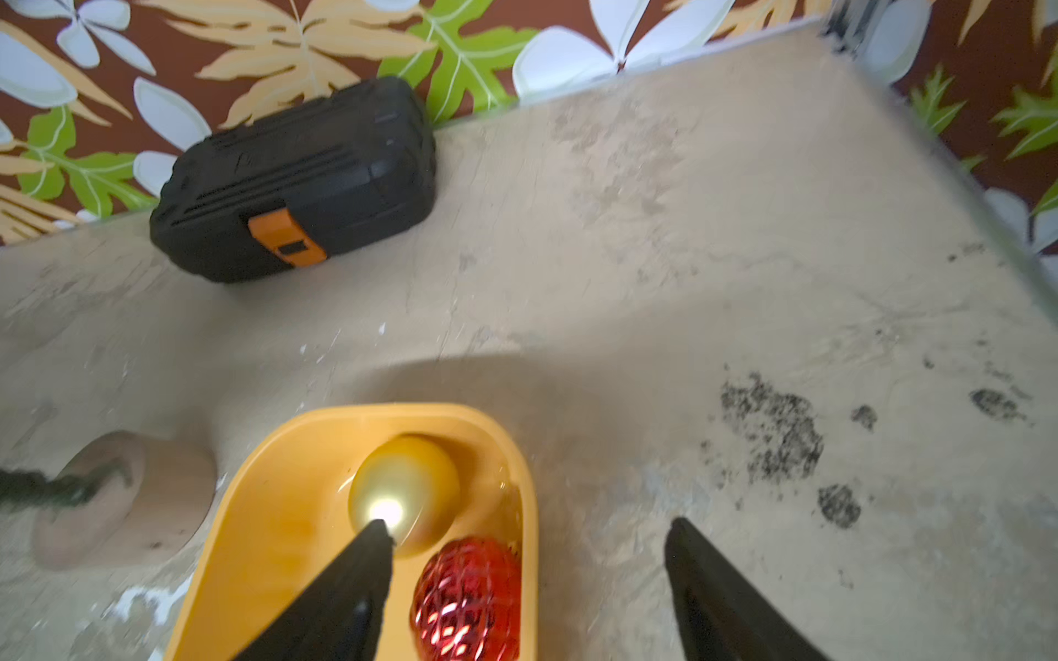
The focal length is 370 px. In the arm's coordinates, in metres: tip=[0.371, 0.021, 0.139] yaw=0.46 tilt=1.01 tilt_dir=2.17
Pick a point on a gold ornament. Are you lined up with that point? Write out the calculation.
Gold ornament: at (404, 486)
Going straight down, the gripper lands at: (580, 554)
Gap right in the image ≈ -0.079 m
Gap up in the image ≈ 0.026 m
Image right, in the arm's axes = (cos(yaw), sin(yaw)) = (cos(0.46), sin(0.46)) = (0.896, 0.444)
Image up, in the arm's axes = (-sin(yaw), cos(yaw)) = (-0.444, 0.896)
Move = gap right * image right + gap up * image up = -0.079 * (0.896, 0.444) + 0.026 * (-0.444, 0.896) = (-0.082, -0.012) m
New position = tip + move = (0.371, 0.021) + (-0.082, -0.012) = (0.289, 0.009) m
Length of the move = sqrt((-0.082)^2 + (-0.012)^2) = 0.083 m
Lined up (within 0.02 m)? 0.083 >= 0.02, so no
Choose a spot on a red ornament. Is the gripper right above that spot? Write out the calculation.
Red ornament: at (466, 590)
Going straight down, the gripper lands at: (580, 554)
Gap right in the image ≈ -0.044 m
Gap up in the image ≈ -0.014 m
Image right, in the arm's axes = (cos(yaw), sin(yaw)) = (cos(0.46), sin(0.46)) = (0.896, 0.444)
Image up, in the arm's axes = (-sin(yaw), cos(yaw)) = (-0.444, 0.896)
Move = gap right * image right + gap up * image up = -0.044 * (0.896, 0.444) + (-0.014) * (-0.444, 0.896) = (-0.033, -0.032) m
New position = tip + move = (0.371, 0.021) + (-0.033, -0.032) = (0.338, -0.011) m
Length of the move = sqrt((-0.033)^2 + (-0.032)^2) = 0.046 m
Lined up (within 0.02 m)? 0.046 >= 0.02, so no
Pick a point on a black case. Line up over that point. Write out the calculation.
Black case: at (292, 183)
Going straight down, the gripper lands at: (580, 554)
Gap right in the image ≈ -0.207 m
Gap up in the image ≈ 0.241 m
Image right, in the arm's axes = (cos(yaw), sin(yaw)) = (cos(0.46), sin(0.46)) = (0.896, 0.444)
Image up, in the arm's axes = (-sin(yaw), cos(yaw)) = (-0.444, 0.896)
Move = gap right * image right + gap up * image up = -0.207 * (0.896, 0.444) + 0.241 * (-0.444, 0.896) = (-0.292, 0.124) m
New position = tip + move = (0.371, 0.021) + (-0.292, 0.124) = (0.079, 0.145) m
Length of the move = sqrt((-0.292)^2 + 0.124^2) = 0.317 m
Lined up before moving (within 0.02 m)? 0.317 >= 0.02, so no
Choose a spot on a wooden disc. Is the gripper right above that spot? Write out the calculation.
Wooden disc: at (128, 497)
Going straight down, the gripper lands at: (580, 554)
Gap right in the image ≈ -0.264 m
Gap up in the image ≈ 0.026 m
Image right, in the arm's axes = (cos(yaw), sin(yaw)) = (cos(0.46), sin(0.46)) = (0.896, 0.444)
Image up, in the arm's axes = (-sin(yaw), cos(yaw)) = (-0.444, 0.896)
Move = gap right * image right + gap up * image up = -0.264 * (0.896, 0.444) + 0.026 * (-0.444, 0.896) = (-0.248, -0.094) m
New position = tip + move = (0.371, 0.021) + (-0.248, -0.094) = (0.123, -0.073) m
Length of the move = sqrt((-0.248)^2 + (-0.094)^2) = 0.265 m
Lined up (within 0.02 m)? 0.265 >= 0.02, so no
